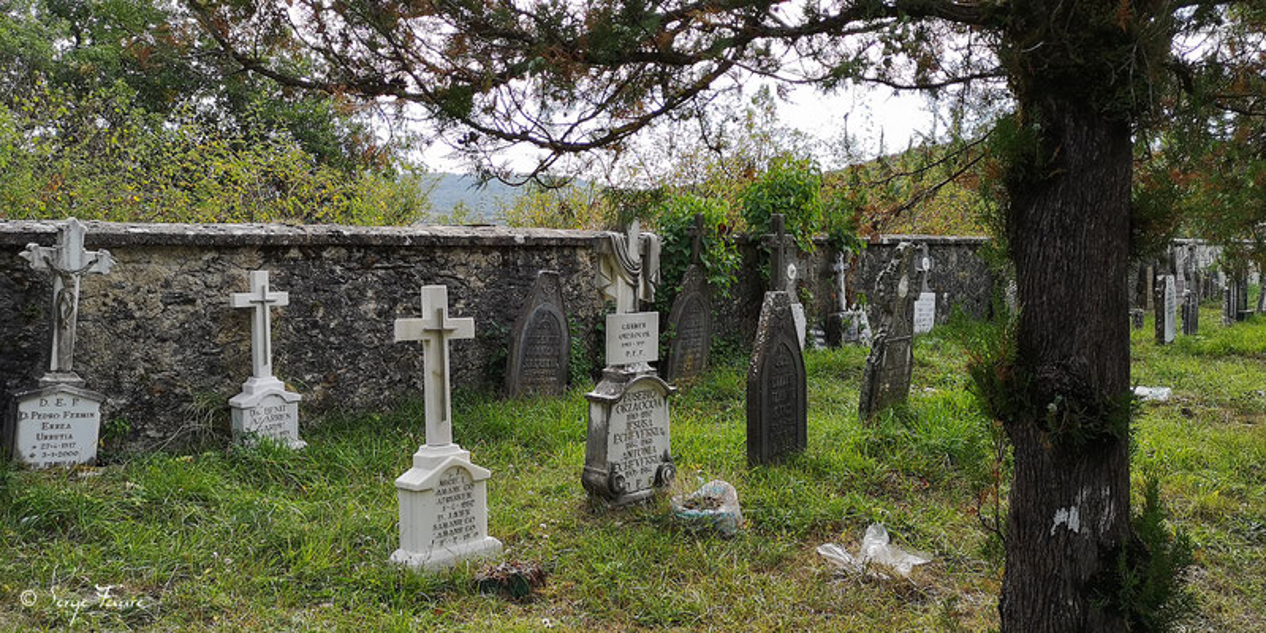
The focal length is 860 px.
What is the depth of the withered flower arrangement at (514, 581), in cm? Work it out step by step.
Edge pixels: (474, 578), (545, 582)
Real span ~ 34.2 cm
Span in the image = sqrt((545 - 474)**2 + (582 - 578)**2) = 71 px
Depth = focal length * real span / span in the image = 860 * 34.2 / 71 = 414.3 cm
